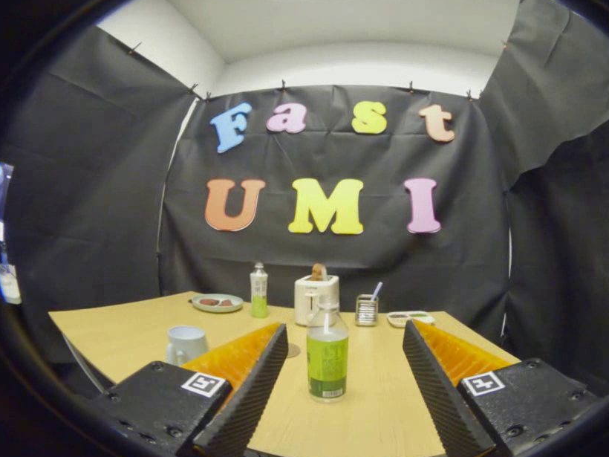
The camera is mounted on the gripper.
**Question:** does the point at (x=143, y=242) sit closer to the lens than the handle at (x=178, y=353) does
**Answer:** No.

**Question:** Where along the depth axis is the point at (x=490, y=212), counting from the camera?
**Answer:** 33.4 inches.

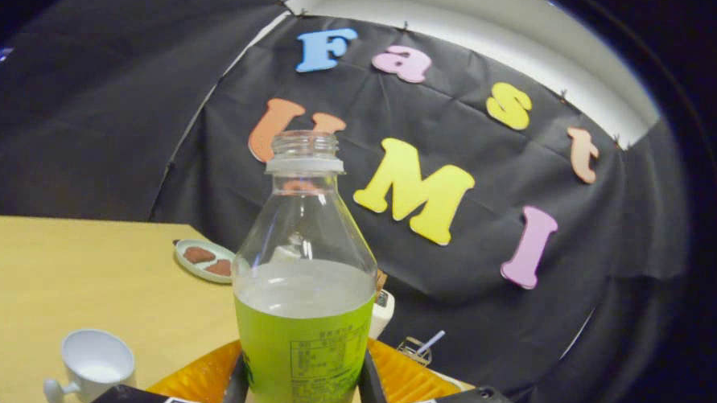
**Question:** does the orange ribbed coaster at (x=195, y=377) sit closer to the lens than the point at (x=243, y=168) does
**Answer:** Yes.

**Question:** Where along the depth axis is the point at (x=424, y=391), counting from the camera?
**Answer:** 2.9 inches.

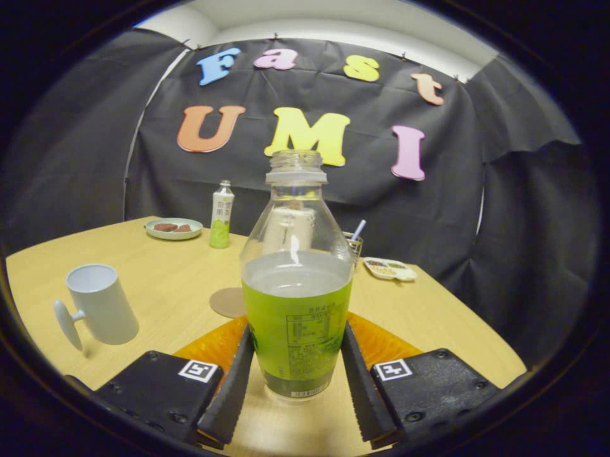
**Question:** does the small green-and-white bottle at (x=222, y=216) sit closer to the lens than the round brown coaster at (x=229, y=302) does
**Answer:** No.

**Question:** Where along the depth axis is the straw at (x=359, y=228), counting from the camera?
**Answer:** 22.4 inches.

